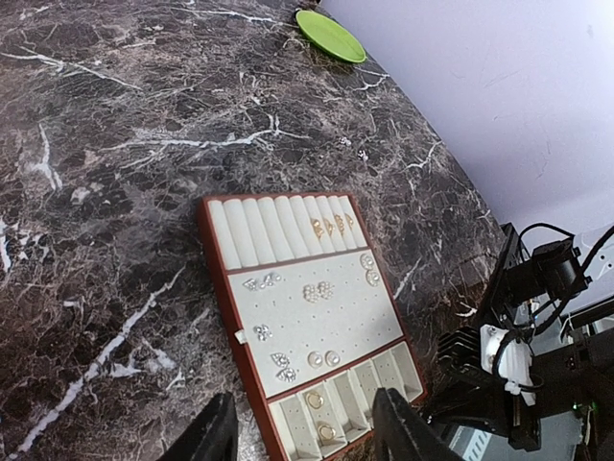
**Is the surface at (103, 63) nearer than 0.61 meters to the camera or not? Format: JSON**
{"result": true}

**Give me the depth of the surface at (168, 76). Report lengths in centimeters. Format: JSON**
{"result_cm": 30.4}

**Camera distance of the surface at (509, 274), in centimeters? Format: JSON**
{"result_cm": 46.2}

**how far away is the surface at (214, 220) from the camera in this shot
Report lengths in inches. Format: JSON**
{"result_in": 9.4}

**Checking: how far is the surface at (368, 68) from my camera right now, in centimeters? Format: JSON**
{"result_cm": 57.5}

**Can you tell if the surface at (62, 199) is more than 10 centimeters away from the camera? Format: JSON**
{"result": true}

